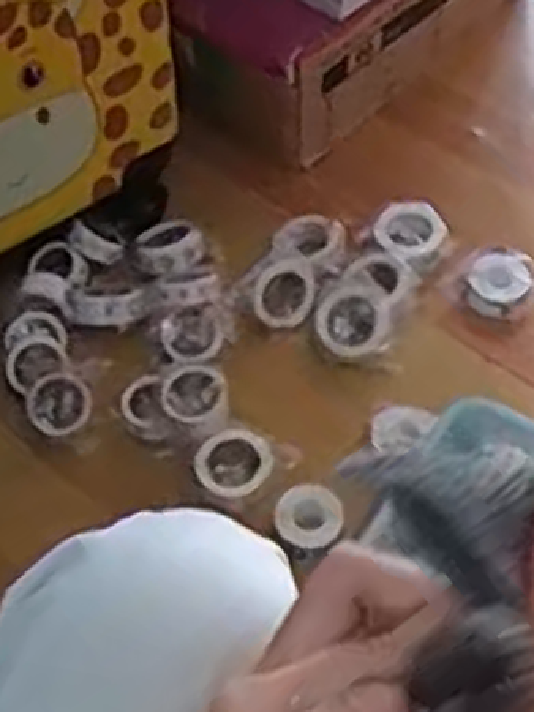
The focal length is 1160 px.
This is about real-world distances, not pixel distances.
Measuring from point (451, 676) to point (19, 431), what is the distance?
81.0 cm

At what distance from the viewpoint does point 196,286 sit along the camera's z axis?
3.260 feet

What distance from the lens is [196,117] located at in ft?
3.859

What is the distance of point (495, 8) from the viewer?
1255 mm

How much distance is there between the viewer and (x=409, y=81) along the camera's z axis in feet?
3.989

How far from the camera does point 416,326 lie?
3.380 feet

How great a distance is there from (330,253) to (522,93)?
311 millimetres

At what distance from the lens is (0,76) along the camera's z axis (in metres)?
0.879

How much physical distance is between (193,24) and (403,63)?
236 millimetres

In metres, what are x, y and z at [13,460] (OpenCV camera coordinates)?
(-0.226, 0.091, 1.041)

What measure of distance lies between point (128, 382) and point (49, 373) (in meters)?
0.066

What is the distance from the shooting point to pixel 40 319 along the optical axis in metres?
1.014

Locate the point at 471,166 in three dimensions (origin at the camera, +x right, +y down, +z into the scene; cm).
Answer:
(21.4, -19.9, 121.0)

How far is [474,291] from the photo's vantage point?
1.029m

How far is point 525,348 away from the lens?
101.8 centimetres

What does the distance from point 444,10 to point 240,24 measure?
22.9 centimetres

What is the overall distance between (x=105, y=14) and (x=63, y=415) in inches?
12.89

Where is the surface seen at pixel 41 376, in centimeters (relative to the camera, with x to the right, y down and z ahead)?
(-18.7, 1.6, 96.8)
